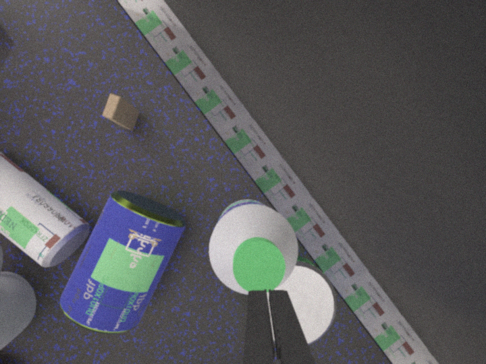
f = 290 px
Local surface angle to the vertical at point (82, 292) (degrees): 71
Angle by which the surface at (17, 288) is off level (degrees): 84
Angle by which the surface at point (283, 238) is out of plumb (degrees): 33
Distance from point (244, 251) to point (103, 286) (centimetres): 14.4
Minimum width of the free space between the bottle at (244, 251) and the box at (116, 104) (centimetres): 13.1
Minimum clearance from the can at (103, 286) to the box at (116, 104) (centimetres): 6.4
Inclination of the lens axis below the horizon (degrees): 88
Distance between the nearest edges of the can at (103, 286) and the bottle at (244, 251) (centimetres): 2.9
